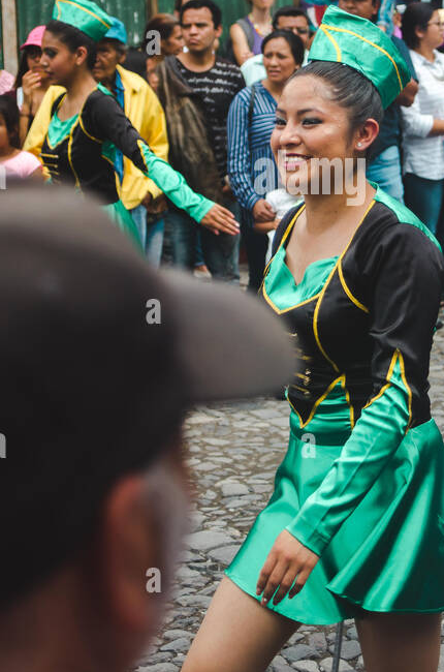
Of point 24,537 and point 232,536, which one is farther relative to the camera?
point 232,536

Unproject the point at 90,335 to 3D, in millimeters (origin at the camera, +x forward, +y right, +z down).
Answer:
(985, -84, -1)

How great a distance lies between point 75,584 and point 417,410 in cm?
223

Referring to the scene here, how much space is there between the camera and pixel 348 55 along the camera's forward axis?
3.59 metres

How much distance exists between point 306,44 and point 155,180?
341 cm

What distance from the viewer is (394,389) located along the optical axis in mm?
3079

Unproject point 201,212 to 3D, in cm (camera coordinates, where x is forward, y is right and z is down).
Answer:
(564, -7, -46)

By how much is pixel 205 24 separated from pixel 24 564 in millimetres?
7849

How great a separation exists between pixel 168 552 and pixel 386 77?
2665 millimetres

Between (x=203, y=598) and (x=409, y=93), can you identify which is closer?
(x=203, y=598)

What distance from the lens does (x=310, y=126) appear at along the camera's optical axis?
347 centimetres

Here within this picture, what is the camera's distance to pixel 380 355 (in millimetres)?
3140

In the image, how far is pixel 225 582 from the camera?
3174 mm

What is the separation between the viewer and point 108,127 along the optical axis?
6394 millimetres

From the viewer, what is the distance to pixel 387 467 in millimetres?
3140

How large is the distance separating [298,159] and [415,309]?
508 millimetres

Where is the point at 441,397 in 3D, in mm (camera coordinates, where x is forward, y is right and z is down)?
(7292, 1048, 294)

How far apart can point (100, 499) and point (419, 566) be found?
213 centimetres

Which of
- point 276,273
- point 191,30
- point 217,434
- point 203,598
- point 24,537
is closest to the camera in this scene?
point 24,537

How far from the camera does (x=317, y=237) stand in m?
3.38

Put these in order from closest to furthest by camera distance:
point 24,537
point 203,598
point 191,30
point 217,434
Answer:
point 24,537 < point 203,598 < point 217,434 < point 191,30

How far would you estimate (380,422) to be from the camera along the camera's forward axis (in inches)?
120
